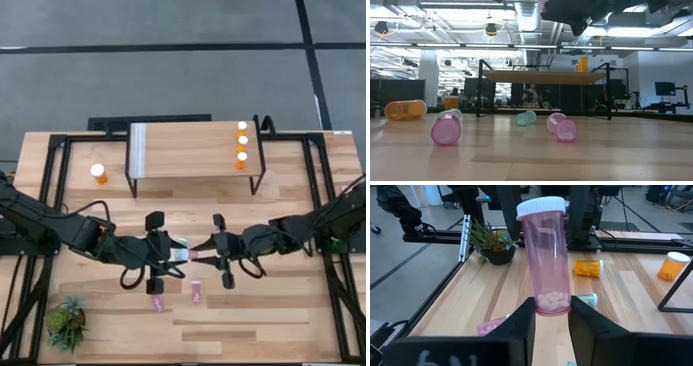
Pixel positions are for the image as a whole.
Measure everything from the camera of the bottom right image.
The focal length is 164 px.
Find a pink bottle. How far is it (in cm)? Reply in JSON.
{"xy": [546, 260], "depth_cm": 9.1}
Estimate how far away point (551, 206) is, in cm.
8.5
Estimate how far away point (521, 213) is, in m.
0.088
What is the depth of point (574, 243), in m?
0.541
